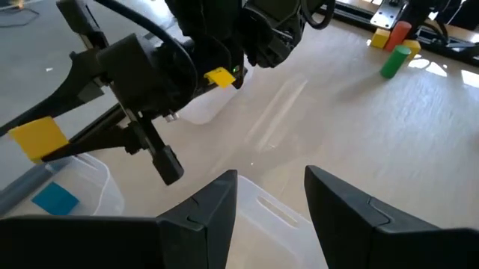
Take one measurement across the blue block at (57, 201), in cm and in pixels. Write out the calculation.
Actual size ≈ 4.2 cm
Endpoints: (41, 190), (70, 210)
Size in the image = √((70 - 41)² + (210 - 190)²) = 35 px
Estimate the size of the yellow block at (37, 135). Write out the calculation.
Actual size ≈ 2.9 cm
Endpoints: (28, 123), (49, 153)
Size in the image = √((49 - 28)² + (153 - 123)²) = 37 px
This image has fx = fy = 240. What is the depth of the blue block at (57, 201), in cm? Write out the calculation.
Depth = focal length × actual size / size in the image = 240 × 4.2 / 35 = 28.8 cm
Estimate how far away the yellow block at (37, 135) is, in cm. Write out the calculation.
Depth = focal length × actual size / size in the image = 240 × 2.9 / 37 = 18.8 cm
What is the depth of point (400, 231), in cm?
5.2
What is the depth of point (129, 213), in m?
0.324
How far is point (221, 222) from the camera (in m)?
0.070
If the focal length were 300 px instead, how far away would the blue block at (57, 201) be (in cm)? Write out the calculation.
Depth = focal length × actual size / size in the image = 300 × 4.2 / 35 = 36.0 cm
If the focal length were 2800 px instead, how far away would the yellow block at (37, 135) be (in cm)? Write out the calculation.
Depth = focal length × actual size / size in the image = 2800 × 2.9 / 37 = 219.5 cm
